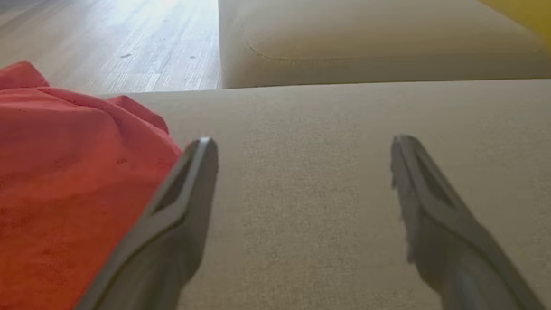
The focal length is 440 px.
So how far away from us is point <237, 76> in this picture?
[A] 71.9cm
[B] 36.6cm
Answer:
[A] 71.9cm
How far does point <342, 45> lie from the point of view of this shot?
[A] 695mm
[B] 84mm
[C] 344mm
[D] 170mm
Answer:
[A] 695mm
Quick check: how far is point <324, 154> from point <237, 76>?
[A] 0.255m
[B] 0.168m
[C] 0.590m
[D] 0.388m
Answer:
[D] 0.388m
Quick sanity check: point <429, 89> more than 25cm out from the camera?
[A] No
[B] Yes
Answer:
[B] Yes
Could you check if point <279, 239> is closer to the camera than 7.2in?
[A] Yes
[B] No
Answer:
[B] No
